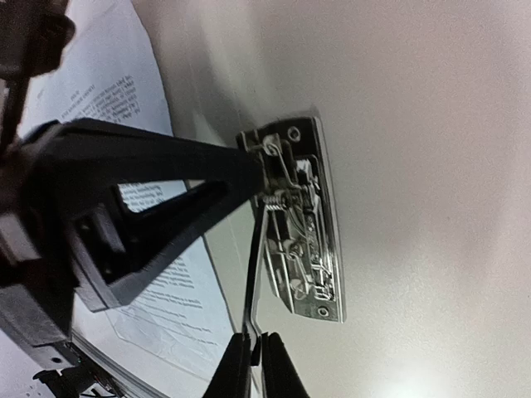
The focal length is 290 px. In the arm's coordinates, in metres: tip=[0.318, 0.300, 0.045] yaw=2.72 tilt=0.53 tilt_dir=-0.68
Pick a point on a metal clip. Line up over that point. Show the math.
Metal clip: at (303, 256)
Going straight down, the gripper lands at: (306, 278)
Offset right in the image ≈ -0.002 m
Offset up in the image ≈ 0.012 m
Image right, in the arm's axes = (cos(yaw), sin(yaw)) = (cos(2.72), sin(2.72)) = (-0.912, 0.409)
Image up, in the arm's axes = (-sin(yaw), cos(yaw)) = (-0.409, -0.912)
Move = offset right × image right + offset up × image up = -0.002 × (-0.912, 0.409) + 0.012 × (-0.409, -0.912) = (-0.003, -0.012) m
New position = tip + move = (0.318, 0.300) + (-0.003, -0.012) = (0.315, 0.288) m
Distance to move = √((-0.003)² + (-0.012)²) = 0.012 m
Already lined up (within 0.02 m)? 0.012 < 0.02, so yes
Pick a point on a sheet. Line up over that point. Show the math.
Sheet: at (108, 78)
Going straight down, the gripper lands at: (306, 278)
Offset right in the image ≈ -0.137 m
Offset up in the image ≈ 0.106 m
Image right, in the arm's axes = (cos(yaw), sin(yaw)) = (cos(2.72), sin(2.72)) = (-0.912, 0.409)
Image up, in the arm's axes = (-sin(yaw), cos(yaw)) = (-0.409, -0.912)
Move = offset right × image right + offset up × image up = -0.137 × (-0.912, 0.409) + 0.106 × (-0.409, -0.912) = (0.082, -0.153) m
New position = tip + move = (0.318, 0.300) + (0.082, -0.153) = (0.400, 0.147) m
Distance to move = √(0.082² + (-0.153)²) = 0.174 m
Already lined up (within 0.02 m)? 0.174 ≥ 0.02, so no
